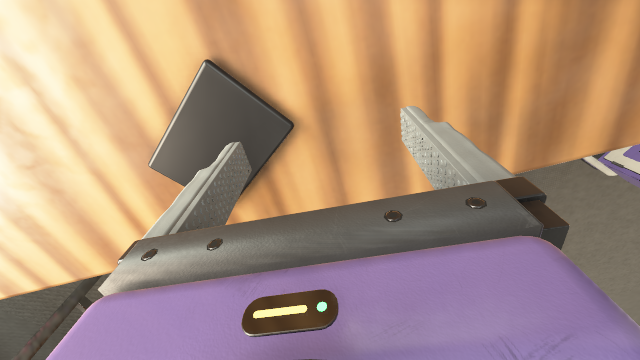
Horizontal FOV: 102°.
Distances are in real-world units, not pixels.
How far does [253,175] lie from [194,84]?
84 mm

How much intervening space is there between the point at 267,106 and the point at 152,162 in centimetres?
11.2

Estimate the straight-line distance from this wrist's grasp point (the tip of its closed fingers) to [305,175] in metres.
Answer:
0.063

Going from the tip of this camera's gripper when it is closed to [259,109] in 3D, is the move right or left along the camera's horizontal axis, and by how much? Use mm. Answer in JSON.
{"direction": "left", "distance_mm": 48}

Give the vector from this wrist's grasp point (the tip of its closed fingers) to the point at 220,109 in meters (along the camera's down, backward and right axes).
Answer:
(-0.027, -0.017, -0.077)

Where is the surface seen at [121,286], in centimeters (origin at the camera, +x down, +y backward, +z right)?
(2.8, -6.8, -5.2)

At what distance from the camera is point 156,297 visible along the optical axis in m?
0.061

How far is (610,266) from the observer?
1.439 meters

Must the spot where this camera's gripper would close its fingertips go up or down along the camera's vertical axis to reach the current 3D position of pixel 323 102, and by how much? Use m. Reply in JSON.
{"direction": "up", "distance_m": 0.034}

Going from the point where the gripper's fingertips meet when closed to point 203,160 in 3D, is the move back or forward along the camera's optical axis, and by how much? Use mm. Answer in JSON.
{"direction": "forward", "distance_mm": 38}

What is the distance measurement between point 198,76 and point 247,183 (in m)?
0.093

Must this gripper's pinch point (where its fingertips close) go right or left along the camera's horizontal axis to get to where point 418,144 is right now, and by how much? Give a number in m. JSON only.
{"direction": "right", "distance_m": 0.054}

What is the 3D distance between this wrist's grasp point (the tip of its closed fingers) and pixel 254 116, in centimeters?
6.0

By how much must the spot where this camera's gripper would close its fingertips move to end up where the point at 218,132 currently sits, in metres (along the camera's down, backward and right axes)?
(-0.011, -0.026, -0.083)

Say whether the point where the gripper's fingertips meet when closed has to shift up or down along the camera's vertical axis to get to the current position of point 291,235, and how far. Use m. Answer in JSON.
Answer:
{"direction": "down", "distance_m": 0.042}

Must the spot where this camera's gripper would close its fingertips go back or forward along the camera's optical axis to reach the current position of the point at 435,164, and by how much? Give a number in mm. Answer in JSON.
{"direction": "back", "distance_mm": 62}

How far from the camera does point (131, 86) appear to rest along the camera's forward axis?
0.198 metres

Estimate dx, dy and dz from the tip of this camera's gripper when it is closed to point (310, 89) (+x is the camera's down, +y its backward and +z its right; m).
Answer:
(-0.043, -0.019, -0.008)

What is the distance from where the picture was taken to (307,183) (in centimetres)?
24.5

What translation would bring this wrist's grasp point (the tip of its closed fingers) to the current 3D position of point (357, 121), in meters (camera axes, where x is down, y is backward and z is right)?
(-0.021, -0.032, 0.030)
